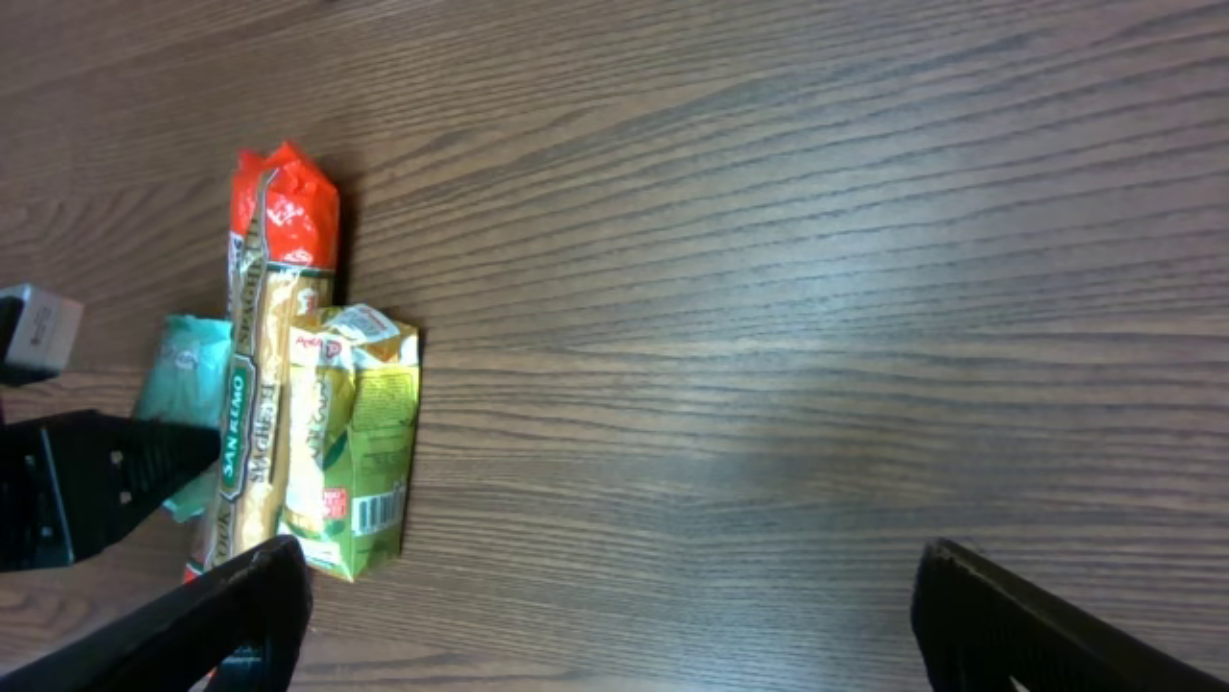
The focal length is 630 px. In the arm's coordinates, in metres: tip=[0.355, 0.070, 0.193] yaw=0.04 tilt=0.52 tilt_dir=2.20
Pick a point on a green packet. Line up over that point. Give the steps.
Green packet: pixel (352, 346)
Where the gripper would land: (744, 418)
Offset right in the picture ≈ -0.189 m
Offset up in the picture ≈ 0.032 m
Picture right, in the arm's axes = (cos(yaw), sin(yaw)) = (cos(0.04), sin(0.04)) = (0.999, 0.040)
Picture up, in the arm's axes = (-sin(yaw), cos(yaw)) = (-0.040, 0.999)
Move = offset right × picture right + offset up × picture up = -0.189 × (0.999, 0.040) + 0.032 × (-0.040, 0.999) = (-0.190, 0.024) m
Goal = tip + move = (0.355, 0.070) + (-0.190, 0.024) = (0.165, 0.094) m
Distance to move = √((-0.190)² + 0.024²) = 0.192 m
Already lined up (within 0.02 m)? 0.192 ≥ 0.02, so no
